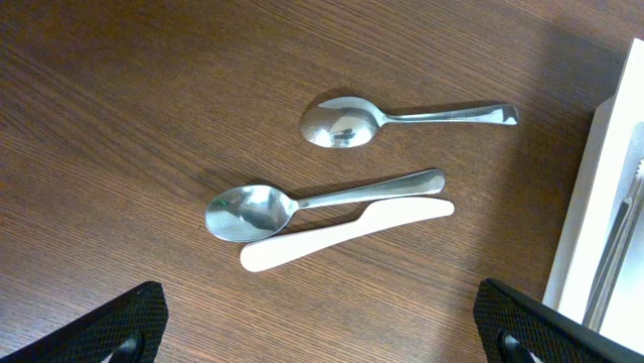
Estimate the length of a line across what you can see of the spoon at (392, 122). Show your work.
Physical span ~ 19.0 cm
Opposite edges: (301, 122), (516, 122)
Apparent span = 516 - 301 = 215 px
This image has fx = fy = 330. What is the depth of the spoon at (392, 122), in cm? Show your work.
Depth = focal length * physical span / apparent span = 330 * 19.0 / 215 = 29.2 cm
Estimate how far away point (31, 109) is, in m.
0.253
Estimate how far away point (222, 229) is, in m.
0.232
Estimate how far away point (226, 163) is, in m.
0.261
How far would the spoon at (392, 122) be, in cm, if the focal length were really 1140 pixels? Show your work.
Depth = focal length * physical span / apparent span = 1140 * 19.0 / 215 = 100.7 cm
